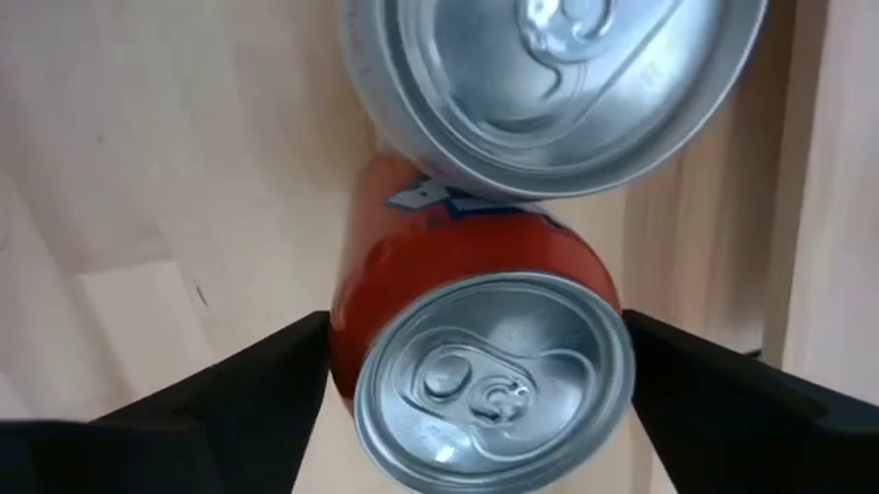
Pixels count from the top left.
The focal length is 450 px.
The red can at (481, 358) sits 0.025 meters from the gripper's fingertips.
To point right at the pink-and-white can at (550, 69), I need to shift 0.009 meters right and 0.058 meters up.
